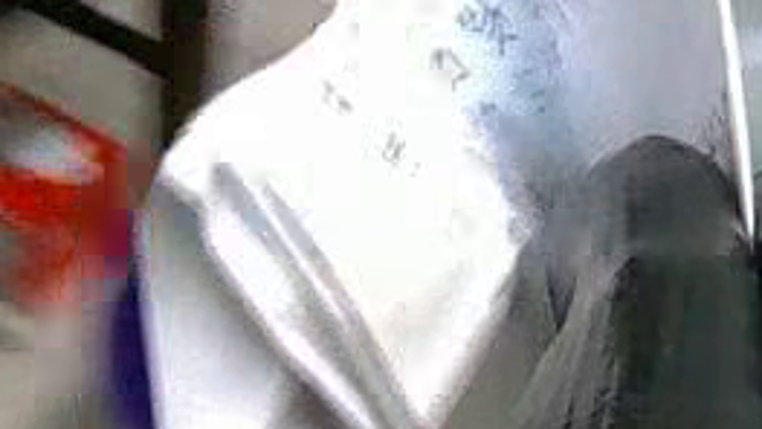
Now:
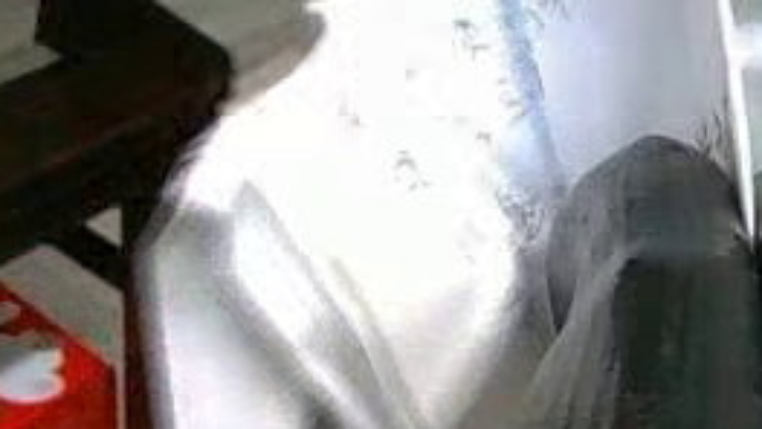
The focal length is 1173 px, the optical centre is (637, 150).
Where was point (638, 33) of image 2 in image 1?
moved
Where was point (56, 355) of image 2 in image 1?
[73, 134]
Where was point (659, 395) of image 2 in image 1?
on the gripper
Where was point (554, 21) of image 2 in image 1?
moved
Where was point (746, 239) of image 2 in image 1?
on the gripper
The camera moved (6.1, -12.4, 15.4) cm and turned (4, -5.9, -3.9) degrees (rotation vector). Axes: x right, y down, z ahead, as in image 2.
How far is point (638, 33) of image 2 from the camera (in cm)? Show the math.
Match in image 1: it moved, so can't triangulate
Depth by eye: about 12.0 cm
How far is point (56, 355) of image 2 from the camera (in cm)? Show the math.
Match in image 1: (73, 134)
Lens distortion: small
Without the rotation = (73, 134) rotated by (-4, 5.9, 3.9) degrees = (214, 182)
Parallax in y = 182 - 355 = -173 px
Pixels from centre = 182 - 150 = 32 px
Depth = (focal length * move down - pixels from centre * move ahead) / parallax = (1173 * (-12.4) - 32 * 15.4) / (-173) = (-14545.2 - 492.8) / (-173) = -15038 / (-173) = 86.9 cm
